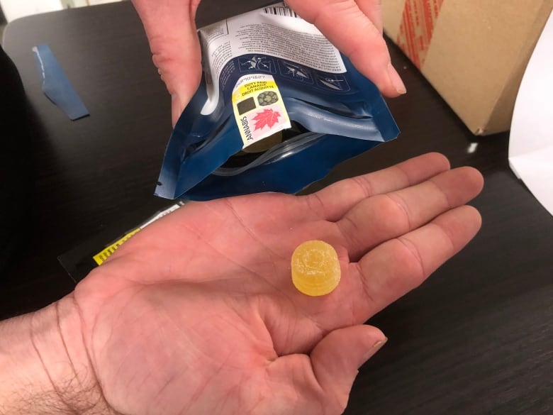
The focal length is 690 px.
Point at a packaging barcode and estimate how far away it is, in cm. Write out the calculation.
Pixel: (281, 11)
Opposite edges: (263, 9), (299, 16)
Span in the image = √((299 − 263)² + (16 − 9)²) = 37 px
True span ≈ 1.9 cm
Depth = focal length × true span ÷ span in the image = 690 × 1.9 ÷ 37 = 35.4 cm
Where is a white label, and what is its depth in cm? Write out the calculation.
Pixel: (264, 41)
Opposite edges: (203, 51), (325, 38)
Span in the image = √((325 − 203)² + (51 − 38)²) = 123 px
True span ≈ 6.1 cm
Depth = focal length × true span ÷ span in the image = 690 × 6.1 ÷ 123 = 34.2 cm
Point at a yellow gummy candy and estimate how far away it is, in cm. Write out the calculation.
Pixel: (315, 268)
Opposite edges: (312, 240), (318, 295)
Span in the image = √((318 − 312)² + (295 − 240)²) = 55 px
True span ≈ 2.5 cm
Depth = focal length × true span ÷ span in the image = 690 × 2.5 ÷ 55 = 31.4 cm
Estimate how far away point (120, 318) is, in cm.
30.0
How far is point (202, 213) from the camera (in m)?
0.340
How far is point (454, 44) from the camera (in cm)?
39.4
